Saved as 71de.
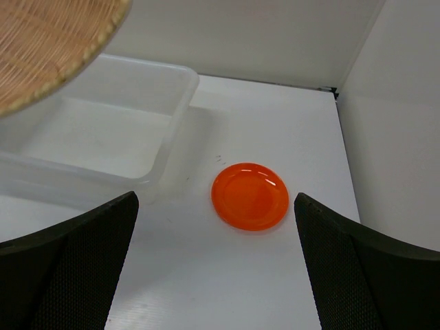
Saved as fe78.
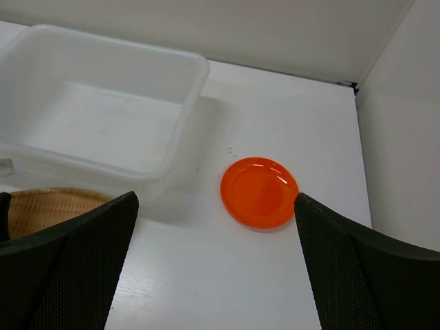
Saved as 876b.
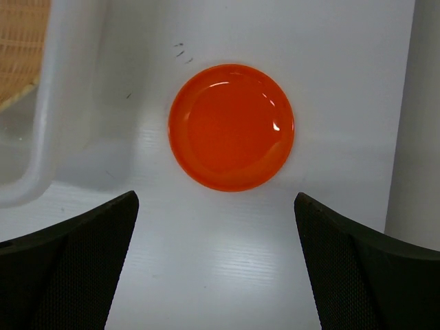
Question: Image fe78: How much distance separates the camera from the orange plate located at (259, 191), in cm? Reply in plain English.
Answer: 52.1cm from the camera.

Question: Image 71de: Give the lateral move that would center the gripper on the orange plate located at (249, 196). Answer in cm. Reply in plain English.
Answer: Looks like 5.0cm to the right.

